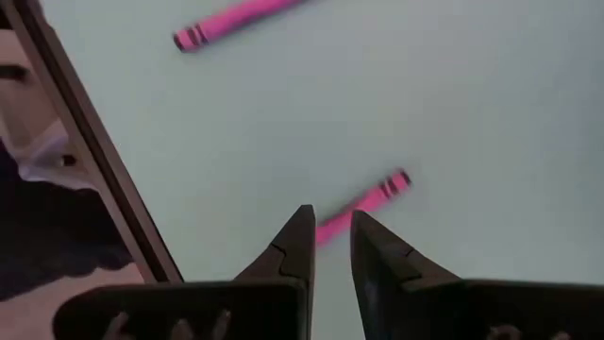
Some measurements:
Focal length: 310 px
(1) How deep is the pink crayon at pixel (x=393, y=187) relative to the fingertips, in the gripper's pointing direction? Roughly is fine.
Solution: Looks like 4 cm.
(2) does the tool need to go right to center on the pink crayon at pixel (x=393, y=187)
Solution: Yes
